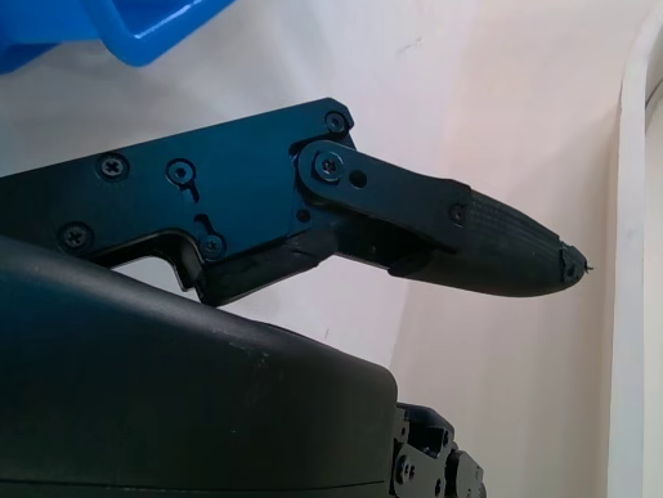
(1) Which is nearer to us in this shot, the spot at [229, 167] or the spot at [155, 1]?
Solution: the spot at [229, 167]
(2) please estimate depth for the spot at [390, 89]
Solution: 42.4 cm
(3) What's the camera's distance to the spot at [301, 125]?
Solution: 9.0 cm
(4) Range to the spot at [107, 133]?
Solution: 21.3 cm
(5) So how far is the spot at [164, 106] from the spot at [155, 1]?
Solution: 7.3 cm
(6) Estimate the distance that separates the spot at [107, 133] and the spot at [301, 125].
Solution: 15.3 cm
